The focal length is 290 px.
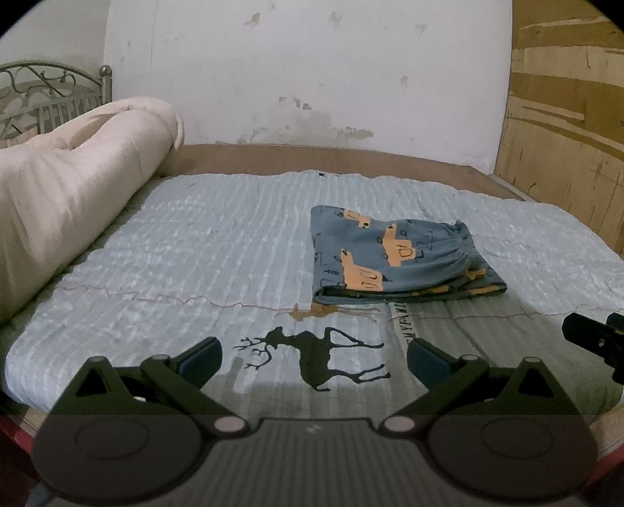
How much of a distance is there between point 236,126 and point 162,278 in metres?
1.294

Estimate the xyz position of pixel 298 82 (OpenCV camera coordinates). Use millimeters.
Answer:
(-82, -919, 1198)

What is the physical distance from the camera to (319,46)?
109.1 cm

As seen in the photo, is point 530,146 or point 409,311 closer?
point 409,311

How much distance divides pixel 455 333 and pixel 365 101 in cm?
133.9

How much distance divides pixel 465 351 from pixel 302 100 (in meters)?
1.386

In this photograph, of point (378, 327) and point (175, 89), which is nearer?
point (378, 327)

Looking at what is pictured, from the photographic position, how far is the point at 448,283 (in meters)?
0.282

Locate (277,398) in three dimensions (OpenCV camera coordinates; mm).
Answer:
(-25, 85, 176)

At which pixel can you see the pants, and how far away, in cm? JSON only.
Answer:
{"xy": [394, 259], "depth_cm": 32.6}

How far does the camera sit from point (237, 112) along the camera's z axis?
4.229ft

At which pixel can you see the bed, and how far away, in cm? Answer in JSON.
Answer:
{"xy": [218, 250], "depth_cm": 36.6}

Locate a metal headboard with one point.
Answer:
[47,94]

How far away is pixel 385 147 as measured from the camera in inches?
53.52

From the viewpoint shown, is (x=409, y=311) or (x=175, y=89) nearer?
(x=409, y=311)

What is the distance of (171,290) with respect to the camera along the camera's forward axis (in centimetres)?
28.6

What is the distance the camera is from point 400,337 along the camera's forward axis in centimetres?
23.5

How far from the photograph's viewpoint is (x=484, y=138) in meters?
1.264

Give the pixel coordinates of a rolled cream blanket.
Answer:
[74, 168]

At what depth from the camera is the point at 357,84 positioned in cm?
119.1

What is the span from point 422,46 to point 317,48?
1.725 ft
